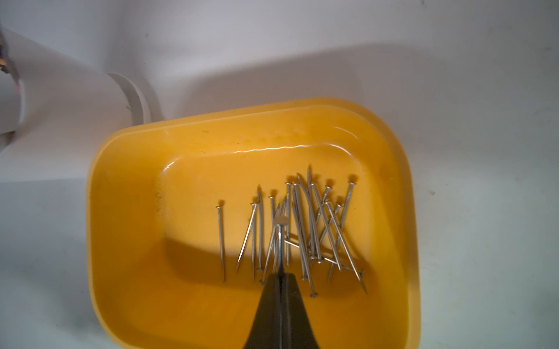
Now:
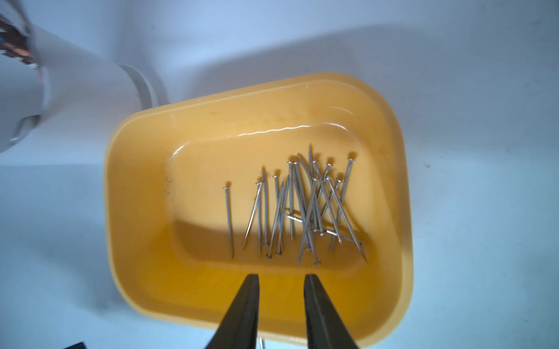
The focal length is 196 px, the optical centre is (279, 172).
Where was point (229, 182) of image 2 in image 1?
[222, 201]
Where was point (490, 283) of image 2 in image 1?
[499, 322]
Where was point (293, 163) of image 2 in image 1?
[291, 184]
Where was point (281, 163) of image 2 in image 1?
[278, 184]
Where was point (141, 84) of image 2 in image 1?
[132, 94]
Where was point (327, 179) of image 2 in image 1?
[326, 203]
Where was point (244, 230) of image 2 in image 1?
[238, 253]
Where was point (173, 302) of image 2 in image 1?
[157, 334]
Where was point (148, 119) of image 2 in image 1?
[136, 135]
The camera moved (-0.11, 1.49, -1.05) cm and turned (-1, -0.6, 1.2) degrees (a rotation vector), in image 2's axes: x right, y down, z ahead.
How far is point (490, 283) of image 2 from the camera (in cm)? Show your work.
In image 1: (499, 322)
Lens distortion: small, but non-square pixels can throw off triangulation
Depth by eye ≈ 15.3 cm
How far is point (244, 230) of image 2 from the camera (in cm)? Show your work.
In image 1: (238, 253)
Lens distortion: small, but non-square pixels can throw off triangulation
Depth by eye ≈ 20.8 cm
